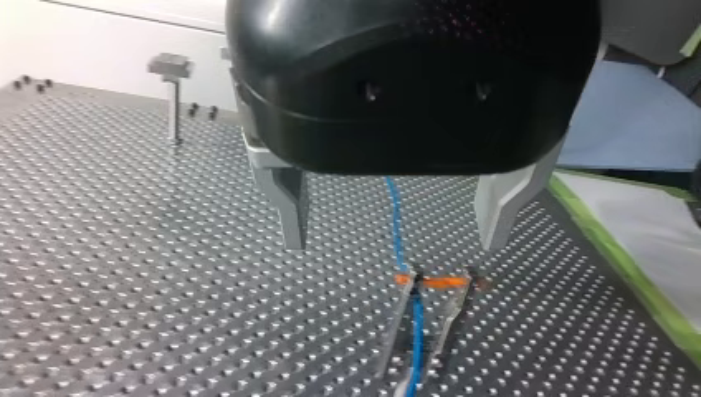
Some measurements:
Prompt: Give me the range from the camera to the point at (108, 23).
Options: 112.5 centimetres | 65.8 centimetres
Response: 112.5 centimetres

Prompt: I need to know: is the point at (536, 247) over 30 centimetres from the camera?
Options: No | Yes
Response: Yes

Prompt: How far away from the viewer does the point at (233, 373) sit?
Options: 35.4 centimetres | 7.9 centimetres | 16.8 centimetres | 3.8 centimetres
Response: 35.4 centimetres

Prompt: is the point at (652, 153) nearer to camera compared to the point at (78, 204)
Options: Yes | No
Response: No

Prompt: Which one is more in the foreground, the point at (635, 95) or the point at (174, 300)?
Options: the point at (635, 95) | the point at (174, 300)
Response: the point at (174, 300)

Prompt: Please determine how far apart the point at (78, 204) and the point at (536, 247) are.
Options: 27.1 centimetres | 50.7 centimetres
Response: 50.7 centimetres

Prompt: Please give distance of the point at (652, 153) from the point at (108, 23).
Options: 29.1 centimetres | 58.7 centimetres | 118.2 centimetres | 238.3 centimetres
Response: 118.2 centimetres

